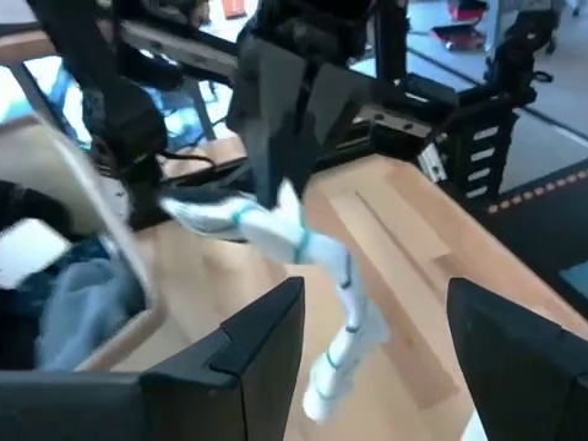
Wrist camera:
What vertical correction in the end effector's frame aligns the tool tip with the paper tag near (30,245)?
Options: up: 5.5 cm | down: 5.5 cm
down: 5.5 cm
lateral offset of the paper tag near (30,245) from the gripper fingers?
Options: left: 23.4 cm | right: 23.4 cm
left: 23.4 cm
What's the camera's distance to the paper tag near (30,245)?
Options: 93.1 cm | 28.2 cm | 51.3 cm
28.2 cm
